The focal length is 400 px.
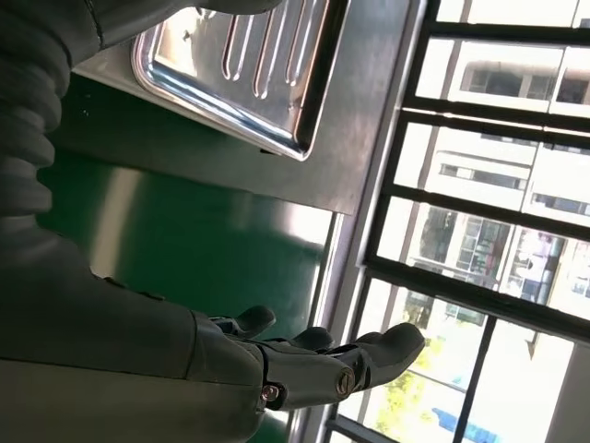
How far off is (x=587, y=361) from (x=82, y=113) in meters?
2.006

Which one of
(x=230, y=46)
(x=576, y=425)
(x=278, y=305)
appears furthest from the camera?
(x=576, y=425)

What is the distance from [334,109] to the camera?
0.554 m

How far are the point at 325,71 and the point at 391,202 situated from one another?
169.1 cm

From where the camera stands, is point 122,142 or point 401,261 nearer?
point 122,142

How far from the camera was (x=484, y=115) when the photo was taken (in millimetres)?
1827

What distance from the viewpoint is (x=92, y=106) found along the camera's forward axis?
28.3cm

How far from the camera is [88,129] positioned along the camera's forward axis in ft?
0.931

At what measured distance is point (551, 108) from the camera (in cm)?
170.4

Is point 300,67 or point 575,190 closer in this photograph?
point 300,67

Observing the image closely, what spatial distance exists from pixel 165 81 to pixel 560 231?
189.5 cm

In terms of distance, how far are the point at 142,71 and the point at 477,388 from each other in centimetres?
201.5

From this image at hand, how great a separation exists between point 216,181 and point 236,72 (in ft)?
0.411

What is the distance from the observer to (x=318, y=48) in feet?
1.237

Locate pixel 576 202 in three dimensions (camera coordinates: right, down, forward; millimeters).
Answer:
(1226, -82, 1648)

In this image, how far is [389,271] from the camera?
198.2 cm

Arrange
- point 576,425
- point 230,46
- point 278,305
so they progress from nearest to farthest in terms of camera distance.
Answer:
point 230,46, point 278,305, point 576,425

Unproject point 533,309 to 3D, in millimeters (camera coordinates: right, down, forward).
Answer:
(1058, 392, 1689)

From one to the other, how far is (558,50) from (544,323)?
1.210 metres

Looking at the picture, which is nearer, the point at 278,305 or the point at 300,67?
the point at 300,67

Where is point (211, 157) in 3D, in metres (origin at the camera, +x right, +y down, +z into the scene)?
(-0.078, -0.060, 0.381)

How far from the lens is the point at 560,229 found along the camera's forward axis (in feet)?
5.467

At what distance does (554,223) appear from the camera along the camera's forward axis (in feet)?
5.510
